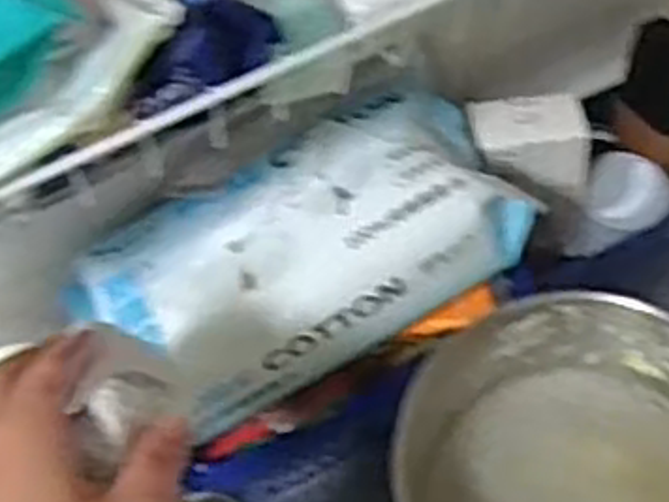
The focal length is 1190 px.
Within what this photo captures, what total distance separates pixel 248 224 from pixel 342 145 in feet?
0.207

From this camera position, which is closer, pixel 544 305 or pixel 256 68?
pixel 256 68

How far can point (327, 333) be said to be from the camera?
580 mm

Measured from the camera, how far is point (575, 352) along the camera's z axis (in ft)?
2.046

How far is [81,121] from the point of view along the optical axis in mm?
417

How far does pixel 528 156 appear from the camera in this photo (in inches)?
26.44

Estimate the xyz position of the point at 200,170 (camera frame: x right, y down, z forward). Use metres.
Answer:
(-0.069, -0.042, 0.624)

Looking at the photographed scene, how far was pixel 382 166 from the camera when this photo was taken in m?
0.593

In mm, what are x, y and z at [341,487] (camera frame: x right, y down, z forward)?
(5, 133, 684)

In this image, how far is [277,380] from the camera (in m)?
0.586

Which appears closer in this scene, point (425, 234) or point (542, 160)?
point (425, 234)

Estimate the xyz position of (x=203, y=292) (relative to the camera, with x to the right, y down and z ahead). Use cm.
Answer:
(-6.3, 2.0, 59.3)

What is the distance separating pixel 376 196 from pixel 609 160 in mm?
199

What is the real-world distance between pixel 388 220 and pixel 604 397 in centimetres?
16.1

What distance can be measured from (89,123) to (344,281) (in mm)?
188

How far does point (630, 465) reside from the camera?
1.992 feet

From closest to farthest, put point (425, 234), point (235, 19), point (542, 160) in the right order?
point (235, 19) < point (425, 234) < point (542, 160)

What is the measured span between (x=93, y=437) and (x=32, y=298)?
31.3cm

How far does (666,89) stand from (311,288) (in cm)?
28.1

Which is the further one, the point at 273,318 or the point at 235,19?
the point at 273,318

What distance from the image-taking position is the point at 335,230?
1.899 feet

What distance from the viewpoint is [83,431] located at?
387 mm

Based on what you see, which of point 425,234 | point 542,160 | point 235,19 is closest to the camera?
point 235,19
